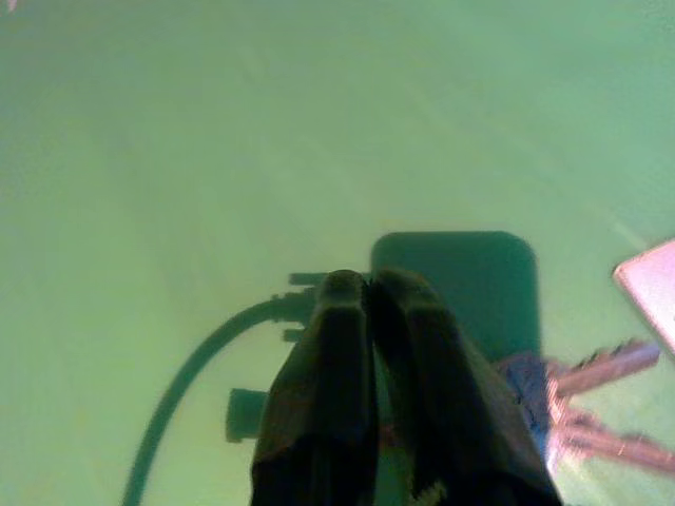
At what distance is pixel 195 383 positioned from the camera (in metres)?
0.131

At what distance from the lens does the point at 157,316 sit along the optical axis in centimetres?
14.2

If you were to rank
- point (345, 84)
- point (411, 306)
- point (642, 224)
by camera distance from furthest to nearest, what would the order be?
point (345, 84)
point (642, 224)
point (411, 306)

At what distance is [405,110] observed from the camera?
146 mm

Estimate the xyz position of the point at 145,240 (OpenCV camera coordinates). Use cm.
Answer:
(-7.1, -0.5, 15.5)

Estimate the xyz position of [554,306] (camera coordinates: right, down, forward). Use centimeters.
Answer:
(5.8, 1.4, 11.6)

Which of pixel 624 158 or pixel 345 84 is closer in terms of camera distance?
pixel 624 158

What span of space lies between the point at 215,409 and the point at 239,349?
19 millimetres

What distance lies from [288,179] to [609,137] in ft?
0.333

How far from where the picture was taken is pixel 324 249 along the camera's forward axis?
138 mm

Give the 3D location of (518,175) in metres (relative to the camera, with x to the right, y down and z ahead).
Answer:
(0.054, -0.024, 0.129)

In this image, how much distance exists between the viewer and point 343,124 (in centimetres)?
15.2

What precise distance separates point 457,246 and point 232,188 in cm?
8.0

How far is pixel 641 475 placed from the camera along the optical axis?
100mm

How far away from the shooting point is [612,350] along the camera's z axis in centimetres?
10.9

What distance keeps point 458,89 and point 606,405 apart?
0.343 feet

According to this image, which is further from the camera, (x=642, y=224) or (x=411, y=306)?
(x=642, y=224)

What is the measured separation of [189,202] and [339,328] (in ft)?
0.345

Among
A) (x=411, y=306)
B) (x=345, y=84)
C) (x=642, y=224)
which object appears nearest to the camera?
(x=411, y=306)

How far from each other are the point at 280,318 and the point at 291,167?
0.054m

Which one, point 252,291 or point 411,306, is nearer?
point 411,306

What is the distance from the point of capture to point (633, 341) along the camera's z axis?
0.358 ft

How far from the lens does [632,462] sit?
10.1cm
